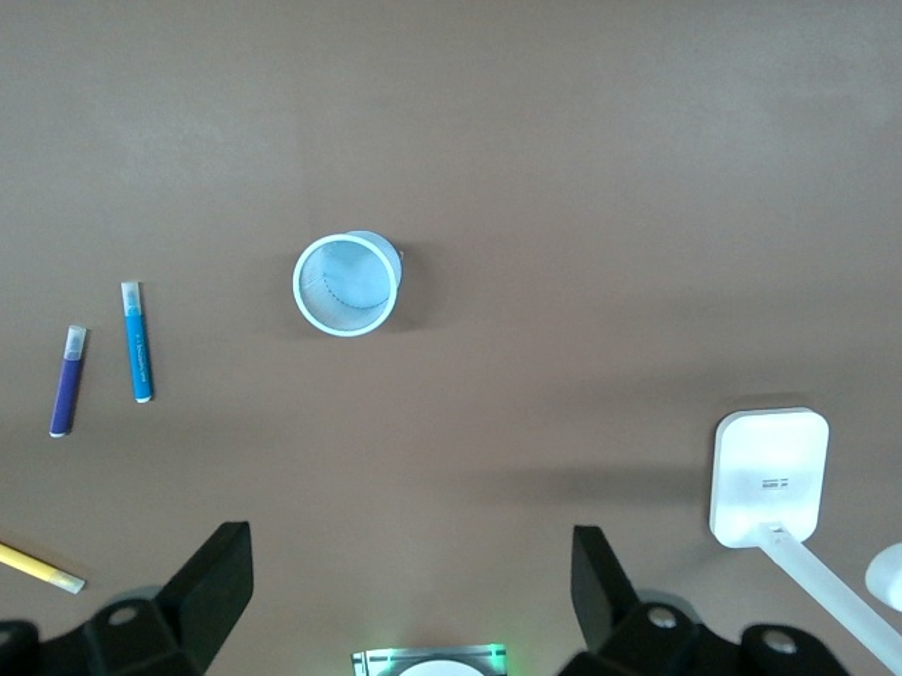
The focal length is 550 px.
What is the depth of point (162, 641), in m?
0.099
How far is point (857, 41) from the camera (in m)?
0.511
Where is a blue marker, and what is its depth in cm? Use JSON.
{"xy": [143, 383], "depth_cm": 58.8}
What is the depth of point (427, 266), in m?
0.565
